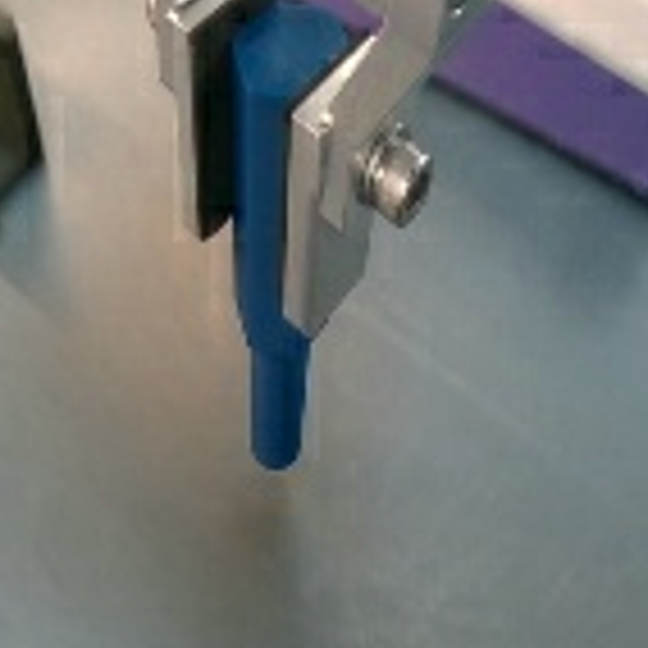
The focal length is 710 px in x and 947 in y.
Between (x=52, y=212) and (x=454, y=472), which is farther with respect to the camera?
(x=52, y=212)

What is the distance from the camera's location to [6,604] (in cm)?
19.1

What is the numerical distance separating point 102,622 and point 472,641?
0.342 ft

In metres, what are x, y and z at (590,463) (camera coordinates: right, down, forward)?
(0.083, 0.033, 0.232)

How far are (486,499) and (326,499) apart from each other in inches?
1.92

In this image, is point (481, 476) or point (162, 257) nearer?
point (481, 476)

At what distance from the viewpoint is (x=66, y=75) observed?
296 mm

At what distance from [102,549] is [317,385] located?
7.9 cm

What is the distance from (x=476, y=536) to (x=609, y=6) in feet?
0.544

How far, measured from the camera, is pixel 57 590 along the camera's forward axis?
195 mm

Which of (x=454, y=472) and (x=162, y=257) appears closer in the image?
(x=454, y=472)

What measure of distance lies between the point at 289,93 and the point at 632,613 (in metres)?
0.157

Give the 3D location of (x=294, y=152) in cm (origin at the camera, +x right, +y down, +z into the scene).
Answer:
(-0.5, -2.1, 12.1)

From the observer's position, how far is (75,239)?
0.255 metres

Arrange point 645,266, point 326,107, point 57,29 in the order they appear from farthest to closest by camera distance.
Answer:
1. point 57,29
2. point 645,266
3. point 326,107

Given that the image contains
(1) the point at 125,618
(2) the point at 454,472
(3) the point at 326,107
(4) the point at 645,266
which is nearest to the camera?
(3) the point at 326,107

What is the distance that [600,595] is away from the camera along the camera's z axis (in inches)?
8.35

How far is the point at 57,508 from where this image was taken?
0.678ft

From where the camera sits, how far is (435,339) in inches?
9.80

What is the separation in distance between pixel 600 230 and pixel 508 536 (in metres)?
0.106

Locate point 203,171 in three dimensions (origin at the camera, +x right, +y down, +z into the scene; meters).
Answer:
(-0.024, -0.023, 0.141)

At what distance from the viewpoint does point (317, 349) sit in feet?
0.797

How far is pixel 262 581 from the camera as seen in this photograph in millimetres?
203
